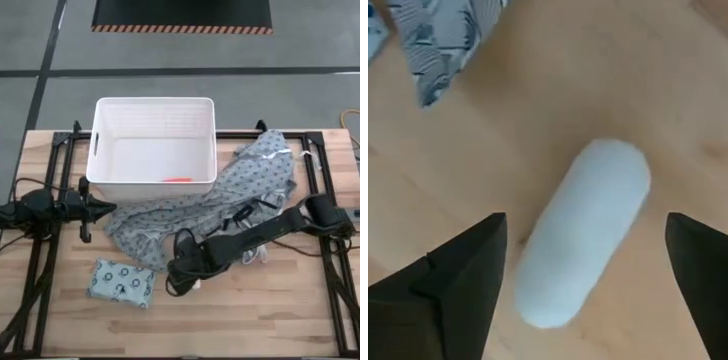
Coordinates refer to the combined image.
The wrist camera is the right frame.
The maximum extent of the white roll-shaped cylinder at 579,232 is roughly 0.085 m.
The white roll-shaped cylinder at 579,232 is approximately 0.033 m in width.
